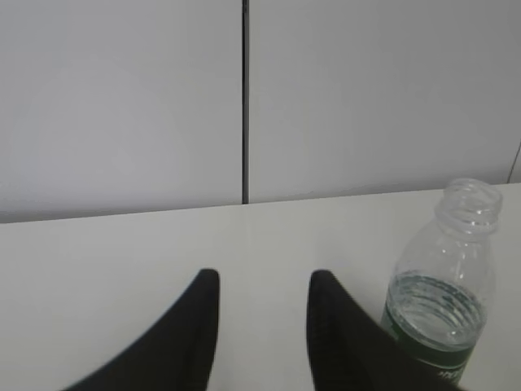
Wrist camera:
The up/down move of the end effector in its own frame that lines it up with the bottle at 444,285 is 7.0cm down.
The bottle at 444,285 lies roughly 16.2cm from the fingertips.
